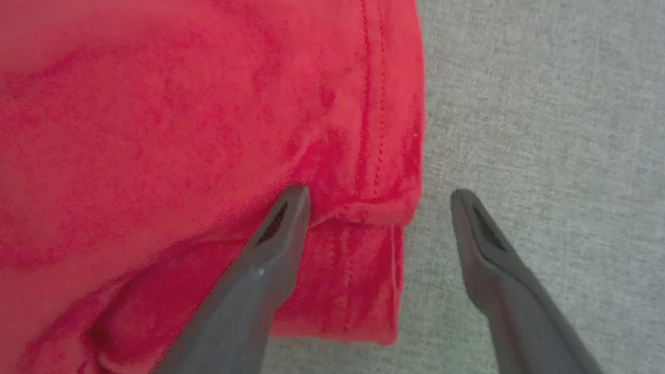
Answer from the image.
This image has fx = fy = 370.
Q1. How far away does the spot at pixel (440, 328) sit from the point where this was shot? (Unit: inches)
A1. 4.1in from the camera.

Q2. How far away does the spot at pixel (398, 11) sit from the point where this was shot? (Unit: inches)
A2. 4.5in from the camera.

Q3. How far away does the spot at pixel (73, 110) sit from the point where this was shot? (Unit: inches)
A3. 4.7in from the camera.

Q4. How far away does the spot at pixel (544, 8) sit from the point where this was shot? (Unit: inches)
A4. 4.6in from the camera.

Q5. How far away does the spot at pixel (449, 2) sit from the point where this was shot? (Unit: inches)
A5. 4.6in from the camera.

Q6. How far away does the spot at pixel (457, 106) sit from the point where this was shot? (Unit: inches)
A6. 4.4in from the camera.

